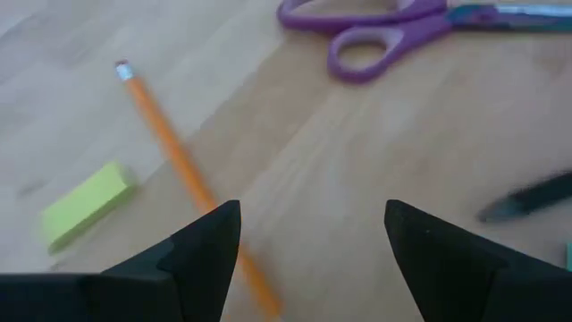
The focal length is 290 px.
- what in-plane offset gets the end effector aligned with the slim orange pencil near (186, 171) in the wrist cam view
[A] right by 6.3 cm and up by 0.1 cm [B] left by 6.3 cm and up by 0.1 cm
- B
- How far away is the small yellow eraser near (88, 200) from the hand's fingertips?
[A] 36.4 cm [B] 11.7 cm [C] 20.7 cm [D] 6.7 cm
- B
- Tell me whether the jaws would still fall short of the slim orange pencil near (186, 171) once pushed 2 cm along their axis.
[A] No [B] Yes
- B
